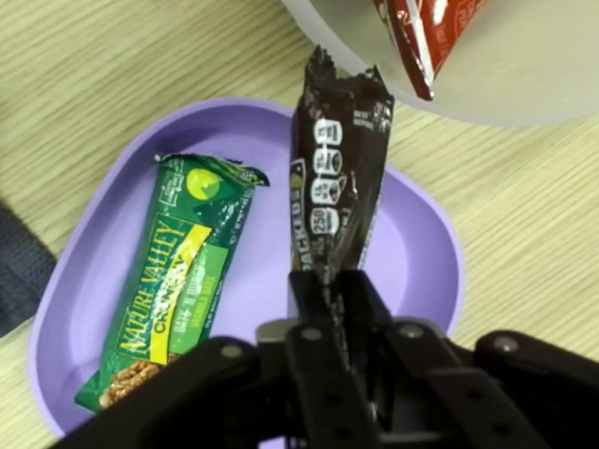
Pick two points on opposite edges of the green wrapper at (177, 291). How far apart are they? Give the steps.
True span ≈ 4.2 cm
Opposite edges: (128, 274), (216, 304)
Apparent span = √((216 - 128)² + (304 - 274)²) = 93 px
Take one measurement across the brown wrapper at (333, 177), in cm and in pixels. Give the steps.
True span ≈ 2.6 cm
Opposite edges: (289, 171), (381, 185)
Apparent span = √((381 - 289)² + (185 - 171)²) = 93 px
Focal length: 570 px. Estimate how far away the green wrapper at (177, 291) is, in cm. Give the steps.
Depth = focal length · true span / apparent span = 570 · 4.2 / 93 = 25.7 cm
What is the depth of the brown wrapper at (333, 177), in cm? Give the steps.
Depth = focal length · true span / apparent span = 570 · 2.6 / 93 = 15.9 cm
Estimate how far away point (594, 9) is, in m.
0.25
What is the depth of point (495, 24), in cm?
26.8
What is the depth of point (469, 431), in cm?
9.0
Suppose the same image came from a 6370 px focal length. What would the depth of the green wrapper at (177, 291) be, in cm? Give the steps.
Depth = focal length · true span / apparent span = 6370 · 4.2 / 93 = 287.7 cm
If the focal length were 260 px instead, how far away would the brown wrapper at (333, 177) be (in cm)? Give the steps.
Depth = focal length · true span / apparent span = 260 · 2.6 / 93 = 7.3 cm
